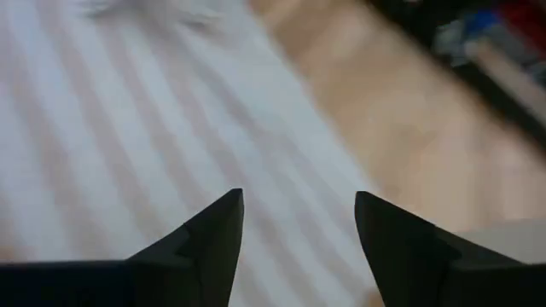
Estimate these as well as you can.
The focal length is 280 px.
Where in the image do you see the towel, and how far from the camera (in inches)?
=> x=129, y=128, 7.8 inches
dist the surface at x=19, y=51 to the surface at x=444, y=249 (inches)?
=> 10.4
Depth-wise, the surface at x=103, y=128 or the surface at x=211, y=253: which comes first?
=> surface at x=211, y=253
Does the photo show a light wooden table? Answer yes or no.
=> yes
